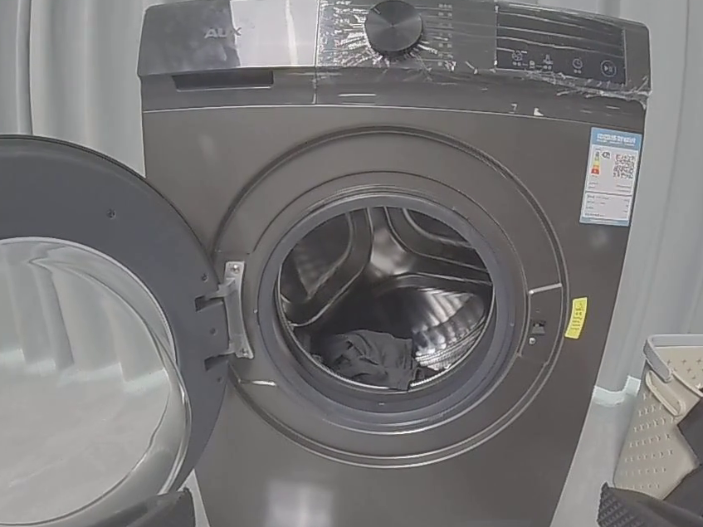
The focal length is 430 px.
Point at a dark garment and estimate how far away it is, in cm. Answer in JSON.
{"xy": [368, 357], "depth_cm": 73.0}
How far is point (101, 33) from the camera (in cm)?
86.7
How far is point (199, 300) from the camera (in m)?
0.47
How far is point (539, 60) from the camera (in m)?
0.42
